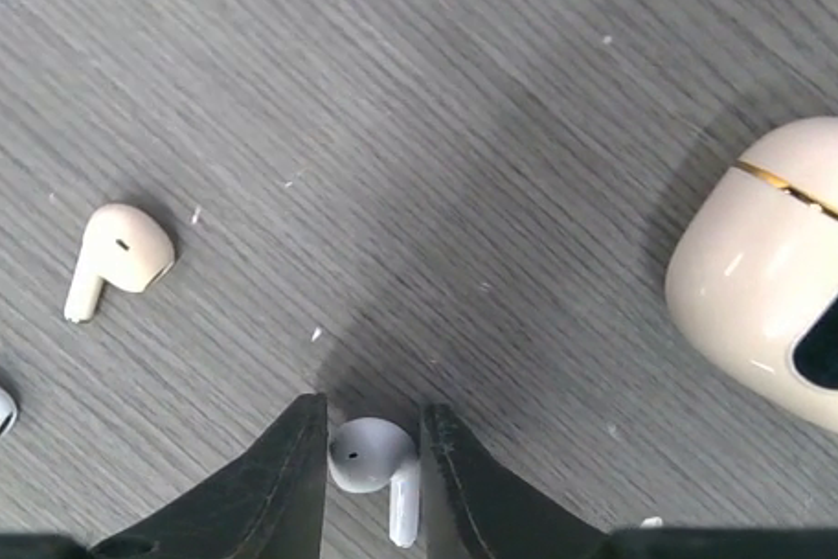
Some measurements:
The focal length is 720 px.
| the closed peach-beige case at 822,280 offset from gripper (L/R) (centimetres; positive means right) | 6.9 |
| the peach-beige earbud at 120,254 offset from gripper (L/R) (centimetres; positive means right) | -4.8 |
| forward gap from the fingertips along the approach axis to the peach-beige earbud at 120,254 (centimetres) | 1.9 |
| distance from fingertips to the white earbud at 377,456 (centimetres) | 0.8 |
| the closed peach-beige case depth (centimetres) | 10.7 |
